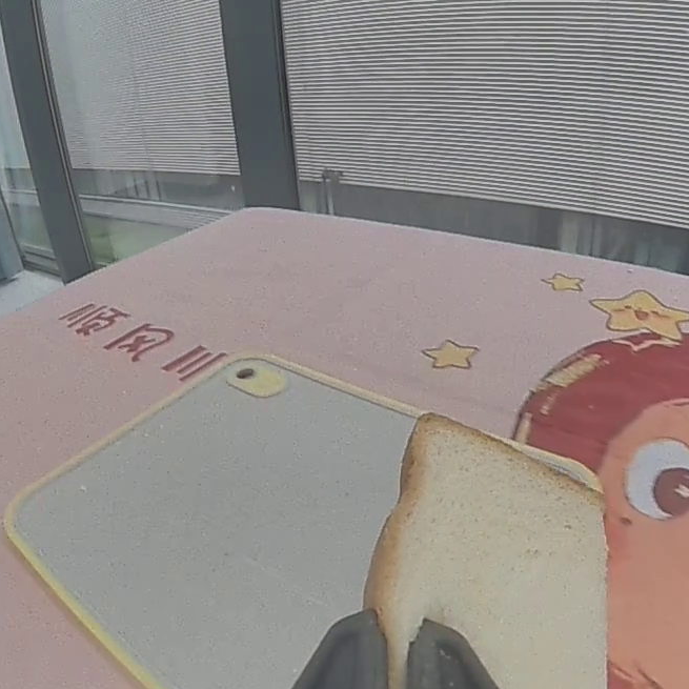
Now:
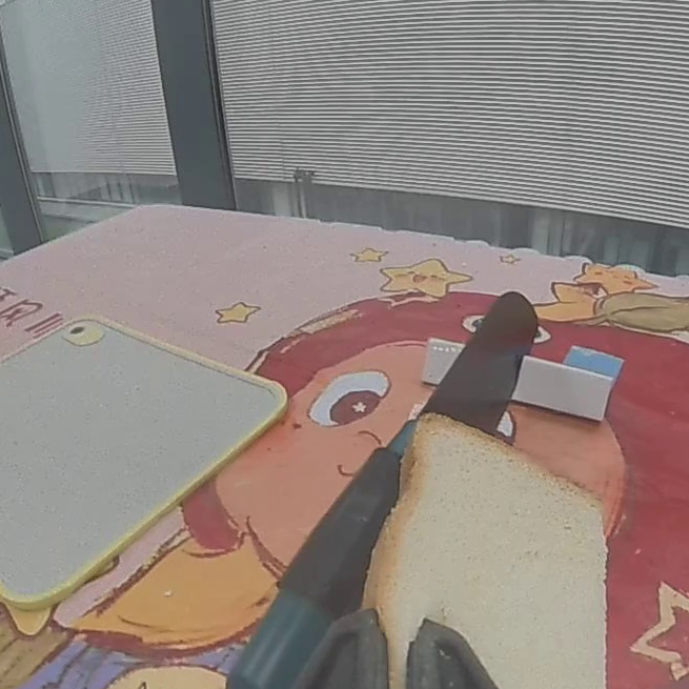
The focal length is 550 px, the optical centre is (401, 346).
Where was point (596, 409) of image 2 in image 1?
out of view
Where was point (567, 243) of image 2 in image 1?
[664, 259]
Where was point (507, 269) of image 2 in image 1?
out of view
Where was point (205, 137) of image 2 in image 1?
[273, 136]
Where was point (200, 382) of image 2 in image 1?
hidden
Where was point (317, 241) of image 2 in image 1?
[491, 263]
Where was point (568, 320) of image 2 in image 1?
out of view
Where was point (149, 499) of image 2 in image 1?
hidden
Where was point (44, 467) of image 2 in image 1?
[296, 600]
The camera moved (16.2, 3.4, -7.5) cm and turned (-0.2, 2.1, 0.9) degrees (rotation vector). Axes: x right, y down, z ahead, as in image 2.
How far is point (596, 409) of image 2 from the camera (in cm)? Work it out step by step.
Same point in image 1: out of view, so can't triangulate
Estimated depth ≈ 30.9 cm
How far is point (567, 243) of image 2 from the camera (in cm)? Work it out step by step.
Same point in image 1: (664, 259)
Lens distortion: too large to triangulate
Estimated depth ≈ 129.1 cm
